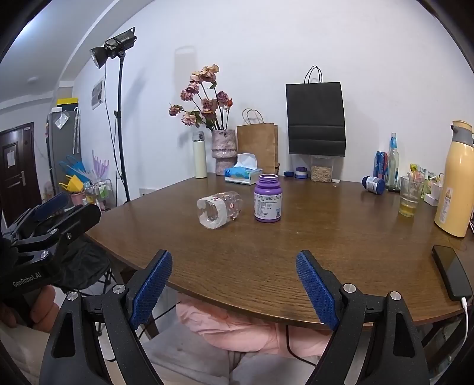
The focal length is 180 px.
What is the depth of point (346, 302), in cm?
6.1
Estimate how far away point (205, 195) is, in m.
0.616
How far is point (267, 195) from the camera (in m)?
0.372
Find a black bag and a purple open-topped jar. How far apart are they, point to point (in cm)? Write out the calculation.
Black bag: at (316, 126), depth ≈ 64.9 cm
Purple open-topped jar: at (267, 193), depth ≈ 37.2 cm
Gap across the image ≈ 39.7 cm
Depth gap = 64.9 - 37.2 = 27.7 cm
Distance = √(gap across the image² + depth gap²) = √(39.7² + 27.7²) = 48.4 cm
